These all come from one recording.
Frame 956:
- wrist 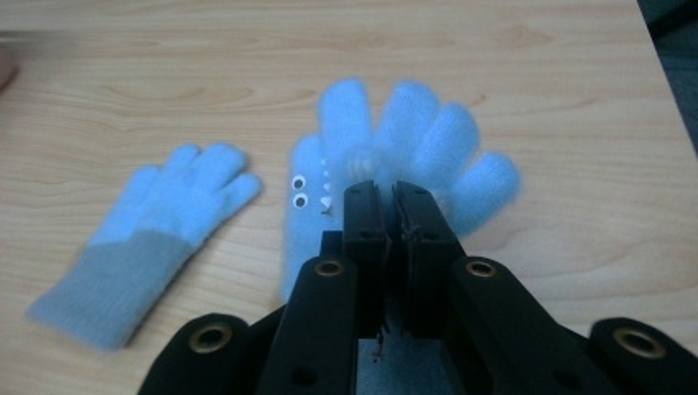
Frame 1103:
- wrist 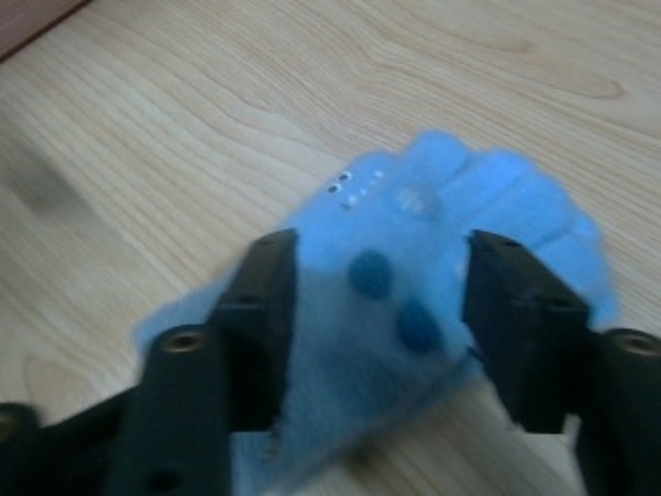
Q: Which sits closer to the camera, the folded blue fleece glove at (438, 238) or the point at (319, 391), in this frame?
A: The point at (319, 391).
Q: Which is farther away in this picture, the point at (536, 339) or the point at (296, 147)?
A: The point at (296, 147).
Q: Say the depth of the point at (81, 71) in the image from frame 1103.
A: 22 cm.
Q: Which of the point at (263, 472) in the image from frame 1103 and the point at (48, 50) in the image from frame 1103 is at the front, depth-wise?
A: The point at (263, 472) in the image from frame 1103.
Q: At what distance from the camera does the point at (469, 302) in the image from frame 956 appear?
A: 6 cm.
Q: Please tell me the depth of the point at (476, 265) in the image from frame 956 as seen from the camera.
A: 7 cm.
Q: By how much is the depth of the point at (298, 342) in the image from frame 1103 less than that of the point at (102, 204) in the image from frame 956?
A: 12 cm.
